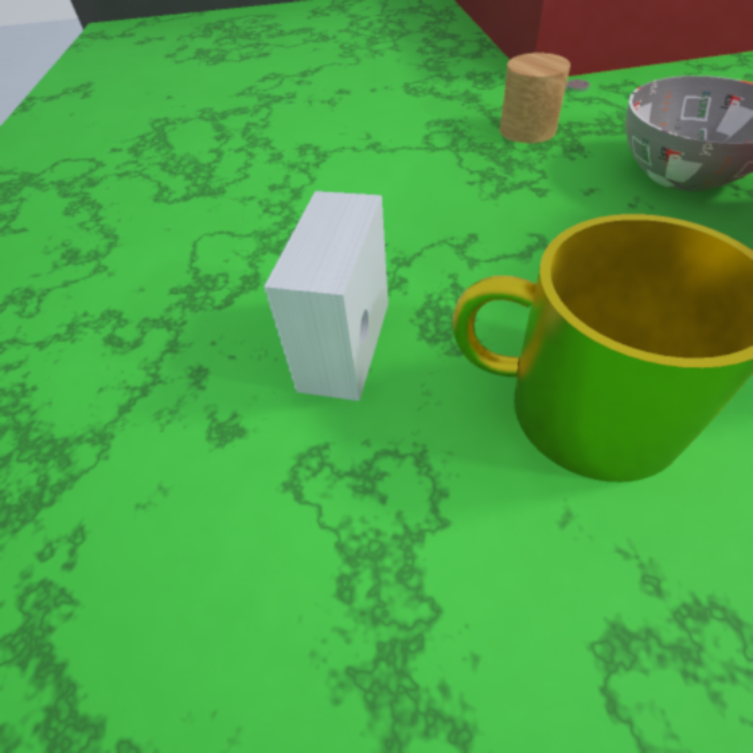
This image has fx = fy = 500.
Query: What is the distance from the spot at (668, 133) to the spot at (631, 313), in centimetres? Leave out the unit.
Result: 15.4
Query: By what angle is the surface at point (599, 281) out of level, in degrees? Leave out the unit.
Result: 89
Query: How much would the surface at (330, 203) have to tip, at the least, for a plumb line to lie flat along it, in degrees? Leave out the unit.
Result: 90
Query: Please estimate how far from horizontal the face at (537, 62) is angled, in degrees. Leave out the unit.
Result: 0
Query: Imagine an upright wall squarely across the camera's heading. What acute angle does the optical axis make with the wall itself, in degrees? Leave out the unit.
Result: 39
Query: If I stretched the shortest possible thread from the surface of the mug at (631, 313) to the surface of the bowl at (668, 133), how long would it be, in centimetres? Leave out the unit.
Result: 14.5
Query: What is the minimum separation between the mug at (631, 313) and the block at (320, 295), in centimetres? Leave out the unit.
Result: 4.2
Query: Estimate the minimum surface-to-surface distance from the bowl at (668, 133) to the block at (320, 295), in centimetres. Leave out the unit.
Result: 19.9
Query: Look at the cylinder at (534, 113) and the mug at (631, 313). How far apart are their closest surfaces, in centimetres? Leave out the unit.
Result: 22.3
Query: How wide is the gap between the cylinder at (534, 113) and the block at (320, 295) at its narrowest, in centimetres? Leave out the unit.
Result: 21.5
